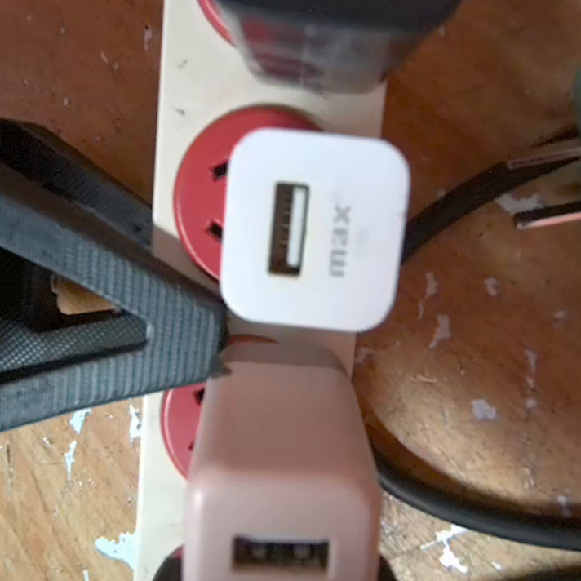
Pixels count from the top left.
**Can you estimate how wide the white plug located at (320, 188) actually is? [cm]**
about 2.7 cm

**Estimate the distance between the camera and the white plug located at (320, 188). [cm]**
about 8.1 cm

